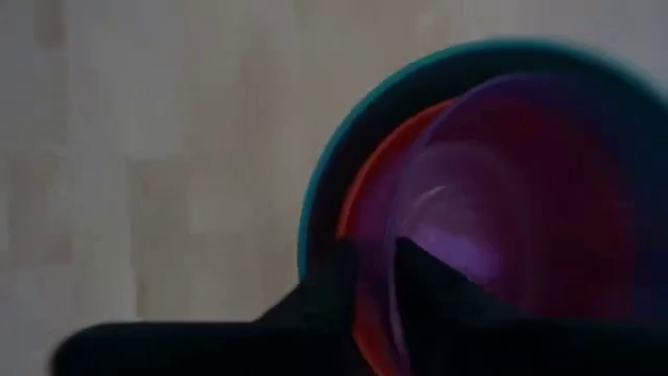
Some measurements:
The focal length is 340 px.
Q: What is the distance between the camera and the purple bowl at [491, 209]? Tell me briefly.
A: About 15.7 cm.
Q: How much distance separates the camera from the surface at [127, 250]? Tell me briefly.
A: Somewhere near 24.1 cm.
Q: Which of the surface at [516, 218] and the surface at [477, 63] is at the front, depth-wise? Answer in a sentence.
A: The surface at [477, 63] is in front.
Q: How far back from the lens is the surface at [179, 289]? Answer in a sentence.
A: It's about 23.7 cm away.
Q: I'd like the distance from the camera to the surface at [142, 121]. Answer in a sentence.
A: The depth is 24.9 cm.
Q: What's the spatial distance between the surface at [654, 174] and the purple bowl at [491, 209]? Tell me briefly.
A: About 5.9 cm, straight-line.
Q: Depth of the surface at [654, 174] from the viewer? Answer in a sentence.
A: It's roughly 12.5 cm from the lens.
